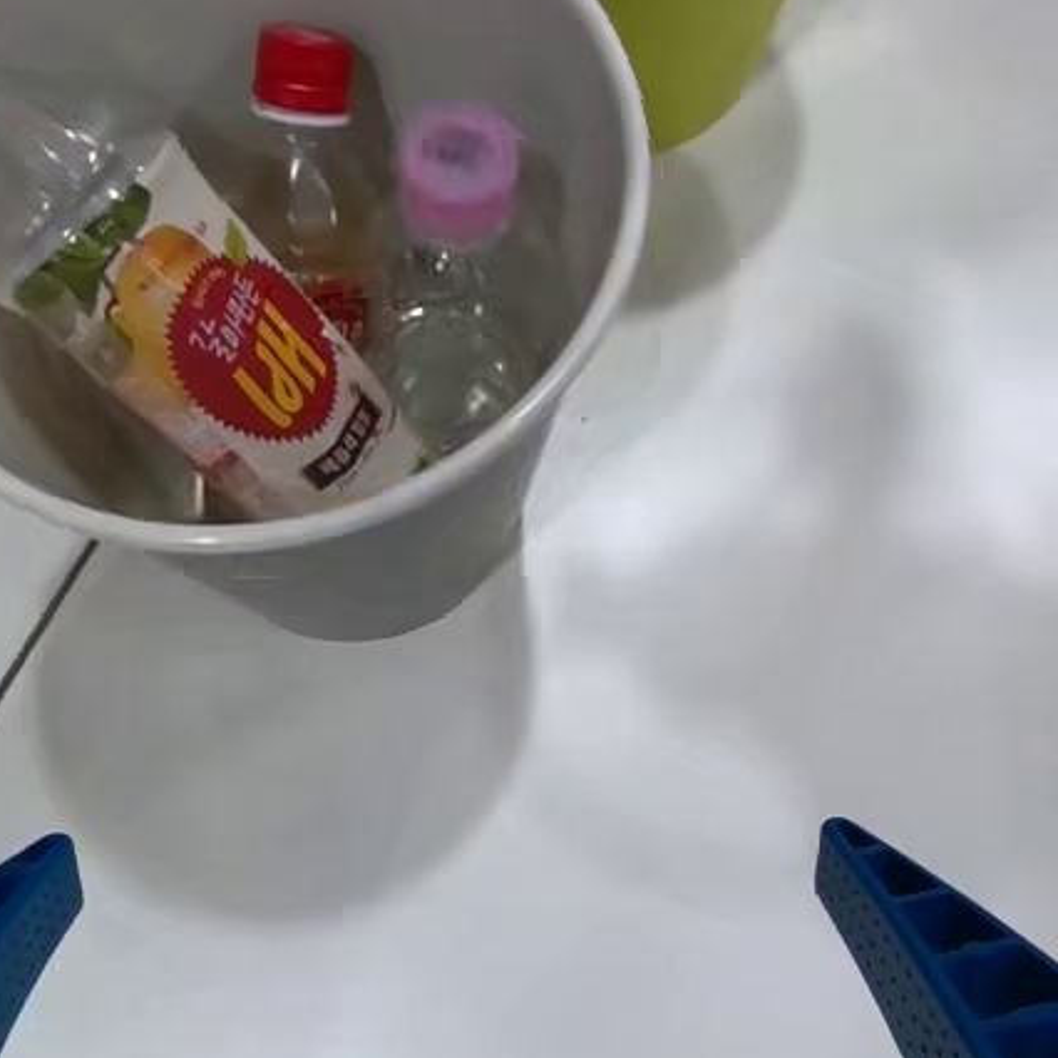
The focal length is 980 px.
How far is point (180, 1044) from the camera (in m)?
0.408
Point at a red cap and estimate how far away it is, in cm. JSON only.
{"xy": [286, 65], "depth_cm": 30.5}
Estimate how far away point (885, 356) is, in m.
0.480
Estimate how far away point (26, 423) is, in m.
0.280
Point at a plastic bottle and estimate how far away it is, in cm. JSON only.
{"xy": [468, 304], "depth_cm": 30.6}
